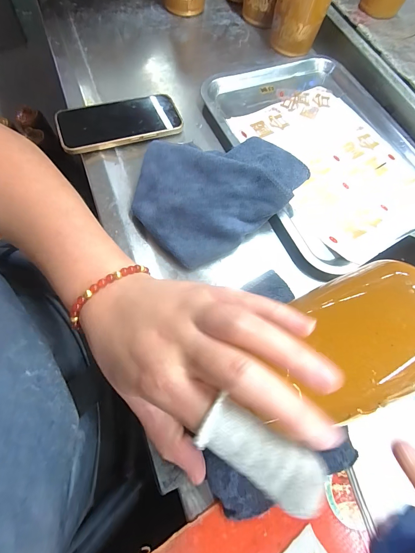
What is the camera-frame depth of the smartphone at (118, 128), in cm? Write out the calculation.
Edges: (58, 137), (180, 115)
Physical size parallel to the image plane ≈ 16.8 cm
Apparent size = √((180 − 58)² + (137 − 115)²) = 124 px
Focal length ≈ 280 px
Distance = focal length × physical size / apparent size = 280 × 16.8 / 124 = 37.9 cm
